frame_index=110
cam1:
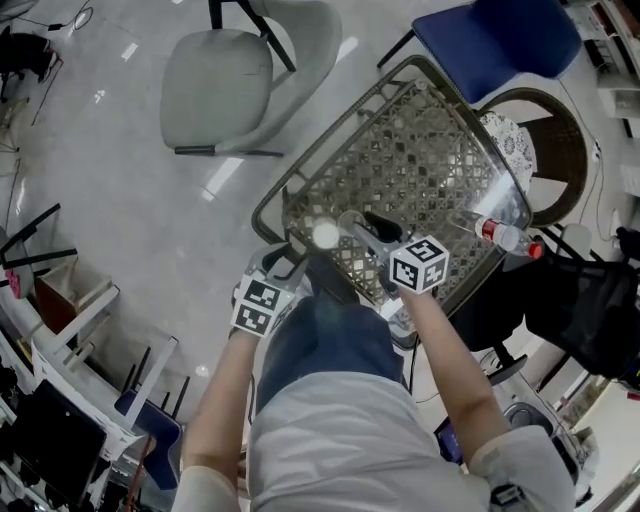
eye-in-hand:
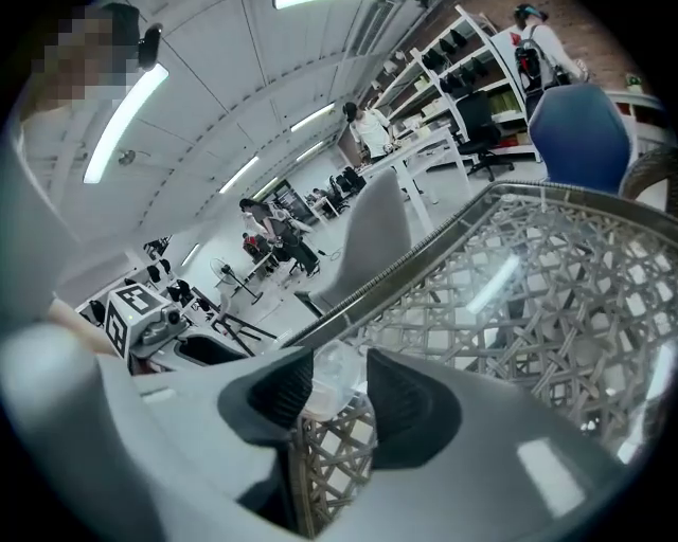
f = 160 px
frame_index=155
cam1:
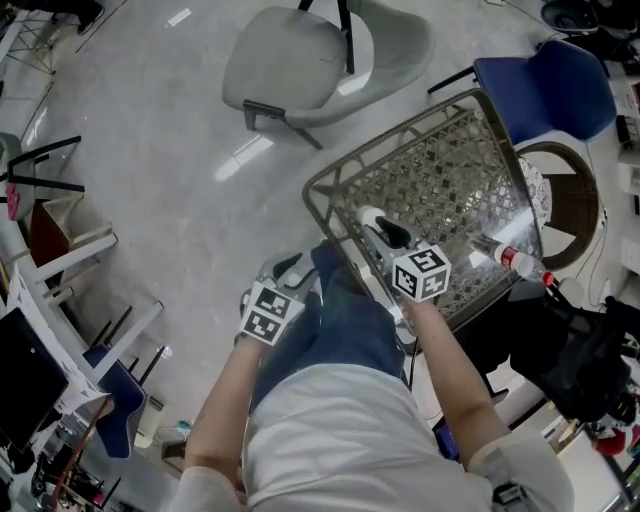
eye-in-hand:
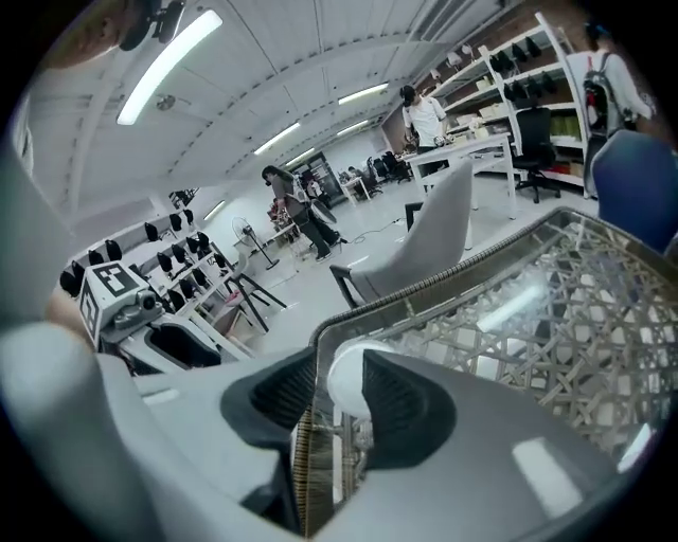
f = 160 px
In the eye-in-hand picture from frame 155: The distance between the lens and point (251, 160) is 358 cm.
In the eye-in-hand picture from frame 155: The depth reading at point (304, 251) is 321 cm.
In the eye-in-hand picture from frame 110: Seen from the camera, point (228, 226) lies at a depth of 368 cm.
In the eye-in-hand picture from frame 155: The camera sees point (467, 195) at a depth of 28 cm.
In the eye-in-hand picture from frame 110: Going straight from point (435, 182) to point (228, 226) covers 484 cm.
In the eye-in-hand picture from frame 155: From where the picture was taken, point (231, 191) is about 362 cm away.
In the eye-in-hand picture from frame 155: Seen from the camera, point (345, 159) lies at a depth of 437 cm.
